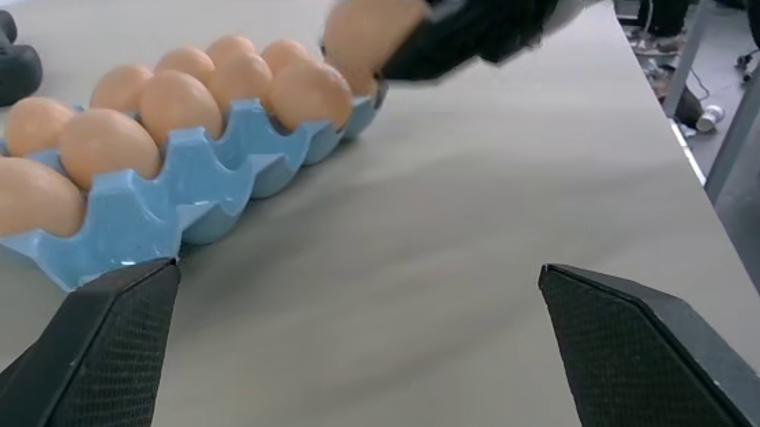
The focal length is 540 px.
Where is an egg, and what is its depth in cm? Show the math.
Pixel: (103, 141)
Edge pixels: (61, 154), (152, 138)
Size in pixels = sqrt((152 - 61)^2 + (154 - 138)^2) = 92 px
Physical size: about 3.9 cm
Depth = focal length * physical size / size in pixels = 540 * 3.9 / 92 = 22.9 cm
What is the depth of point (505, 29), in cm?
24.3
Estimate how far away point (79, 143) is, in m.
0.229
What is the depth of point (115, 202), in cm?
21.3
